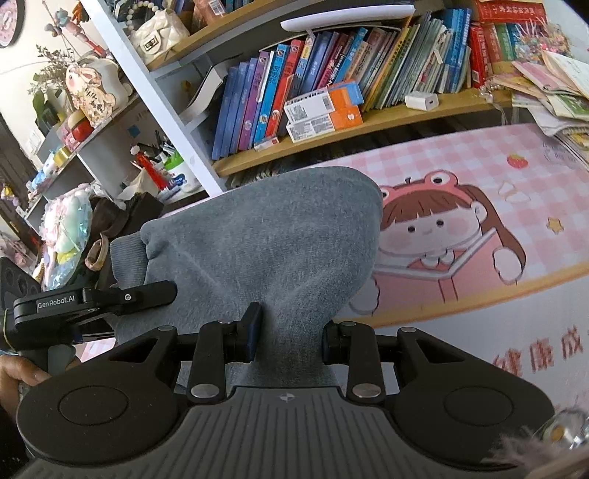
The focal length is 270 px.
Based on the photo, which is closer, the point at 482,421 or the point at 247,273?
the point at 482,421

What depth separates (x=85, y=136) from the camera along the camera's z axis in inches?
22.67

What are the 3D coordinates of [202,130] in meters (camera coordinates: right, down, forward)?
(-0.200, -0.276, 0.603)

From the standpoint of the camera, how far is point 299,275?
0.406 feet

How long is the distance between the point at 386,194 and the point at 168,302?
312mm

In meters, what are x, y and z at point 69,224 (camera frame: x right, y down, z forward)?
(-0.549, -0.053, 0.538)

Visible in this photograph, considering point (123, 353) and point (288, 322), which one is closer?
point (123, 353)

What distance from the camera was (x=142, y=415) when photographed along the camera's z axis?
45 millimetres

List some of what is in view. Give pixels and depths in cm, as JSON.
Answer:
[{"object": "bookshelf", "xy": [368, 122], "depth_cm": 45.9}, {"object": "grey sweatshirt", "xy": [265, 240], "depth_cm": 14.2}]

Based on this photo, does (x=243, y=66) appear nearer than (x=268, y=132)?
Yes

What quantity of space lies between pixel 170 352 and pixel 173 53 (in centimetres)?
52.6

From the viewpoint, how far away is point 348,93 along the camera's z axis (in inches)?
16.75

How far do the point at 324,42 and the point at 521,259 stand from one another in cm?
47.2

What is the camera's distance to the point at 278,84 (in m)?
0.483

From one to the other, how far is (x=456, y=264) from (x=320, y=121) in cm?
35.6

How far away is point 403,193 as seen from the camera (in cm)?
34.8

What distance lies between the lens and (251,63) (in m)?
0.460

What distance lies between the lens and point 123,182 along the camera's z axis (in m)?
0.770
